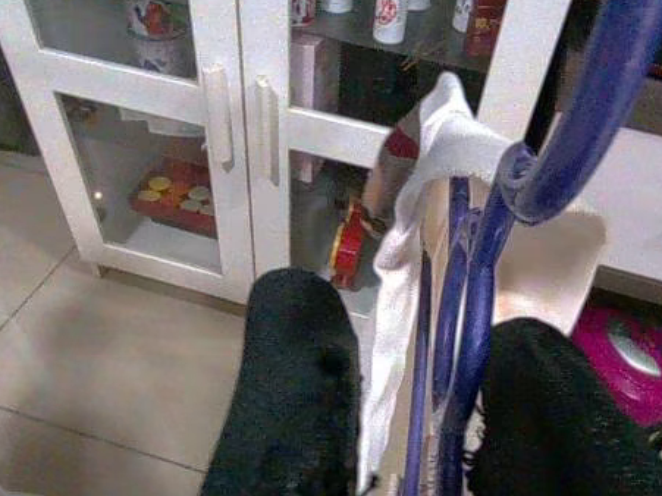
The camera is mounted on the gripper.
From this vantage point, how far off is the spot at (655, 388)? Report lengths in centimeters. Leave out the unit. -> 87.5
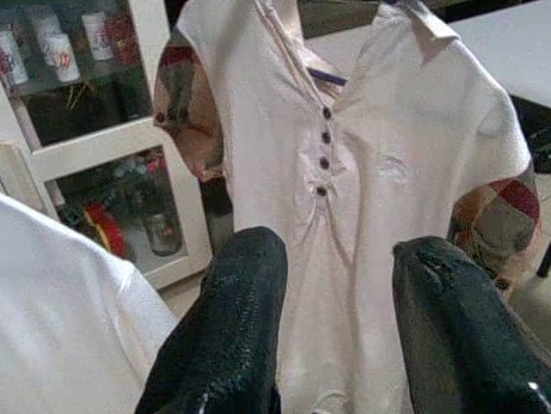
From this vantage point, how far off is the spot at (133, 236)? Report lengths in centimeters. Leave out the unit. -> 119.1
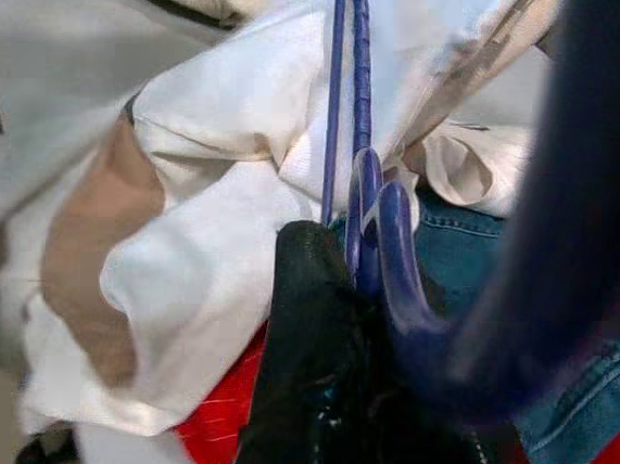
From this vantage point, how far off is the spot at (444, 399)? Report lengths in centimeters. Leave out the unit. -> 6.2
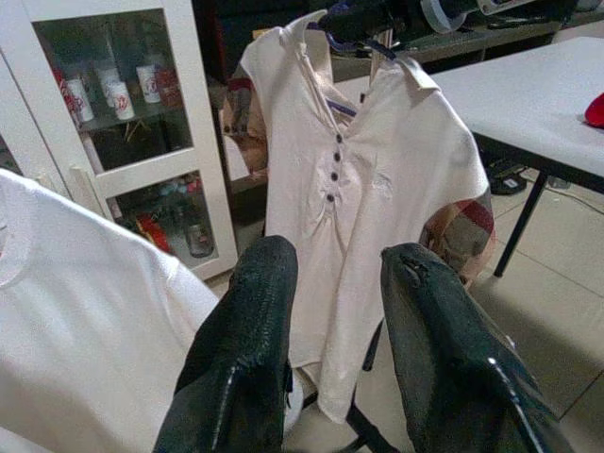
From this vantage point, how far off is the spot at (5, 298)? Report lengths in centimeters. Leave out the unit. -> 28.7
